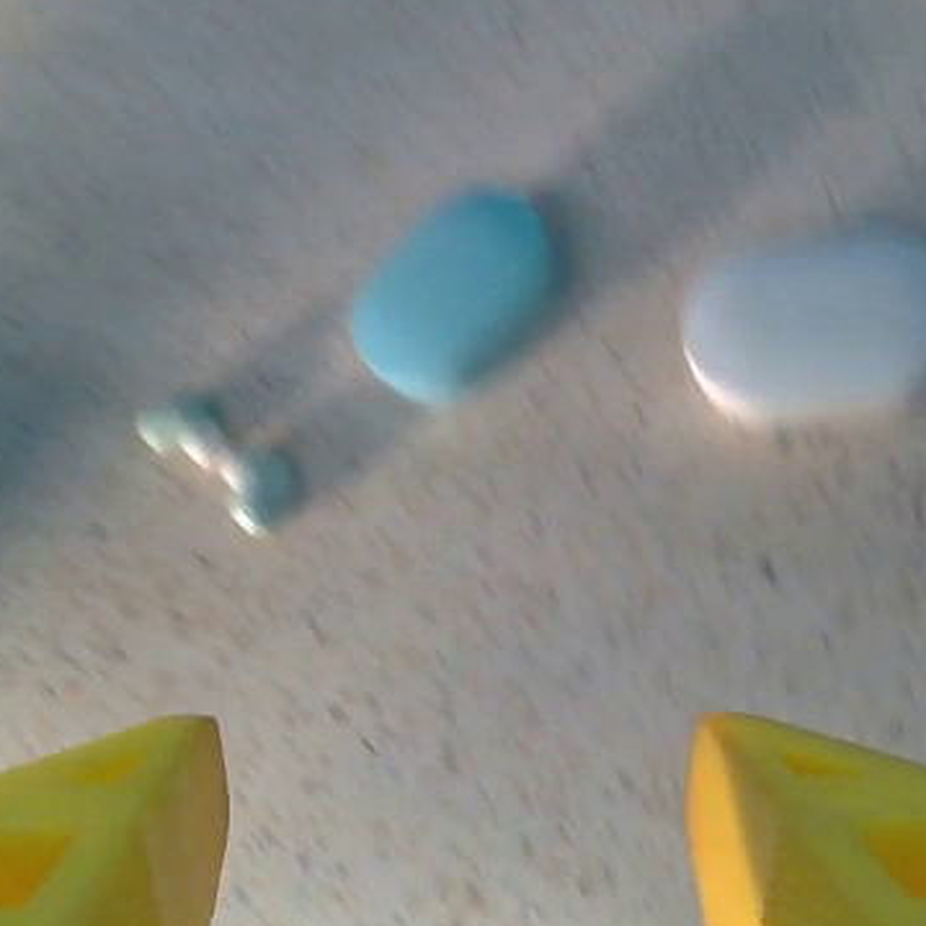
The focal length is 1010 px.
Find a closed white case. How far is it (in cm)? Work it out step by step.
Position in the image: (824, 321)
Opposite edges: (810, 239), (838, 417)
Size in the image = sqrt((838 - 810)^2 + (417 - 239)^2) = 180 px
Real size: about 4.1 cm
Depth = focal length * real size / size in the image = 1010 * 4.1 / 180 = 23.0 cm
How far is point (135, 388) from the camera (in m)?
0.316
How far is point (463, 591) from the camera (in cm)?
25.4
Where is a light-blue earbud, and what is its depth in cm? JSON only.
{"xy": [217, 463], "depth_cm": 29.1}
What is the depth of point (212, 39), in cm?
36.5
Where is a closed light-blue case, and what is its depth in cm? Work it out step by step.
Position in the image: (455, 292)
Opposite edges: (370, 371), (547, 221)
Size in the image = sqrt((547 - 370)^2 + (371 - 221)^2) = 232 px
Real size: about 5.9 cm
Depth = focal length * real size / size in the image = 1010 * 5.9 / 232 = 25.7 cm
